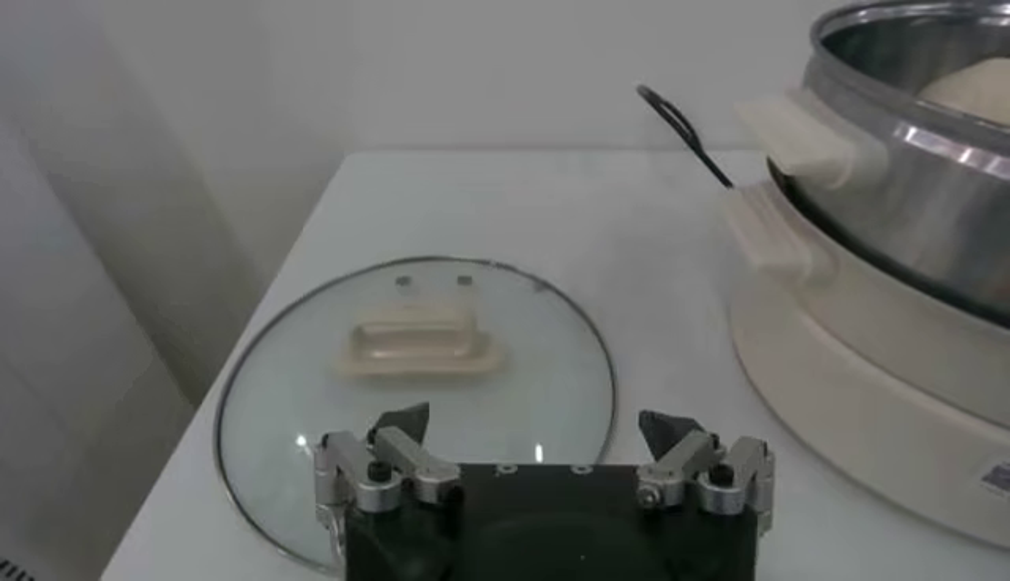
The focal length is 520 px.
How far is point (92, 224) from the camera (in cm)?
72.7
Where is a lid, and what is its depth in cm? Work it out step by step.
Pixel: (453, 333)
Endpoints: (220, 468), (589, 321)
Span in the image = √((589 - 220)² + (468 - 321)²) = 397 px
True span ≈ 27.8 cm
Distance from the camera = focal length × true span / span in the image = 520 × 27.8 / 397 = 36.4 cm
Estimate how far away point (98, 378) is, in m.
0.598
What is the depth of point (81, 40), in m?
0.574
